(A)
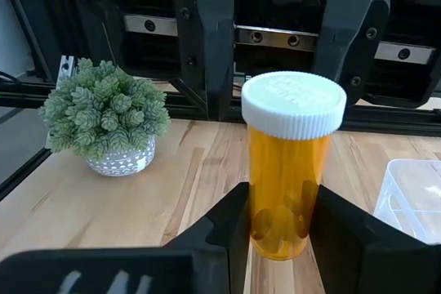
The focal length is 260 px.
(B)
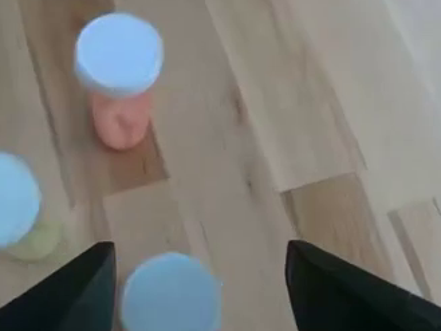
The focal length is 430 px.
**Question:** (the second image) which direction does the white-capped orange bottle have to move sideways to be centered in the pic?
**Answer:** Right.

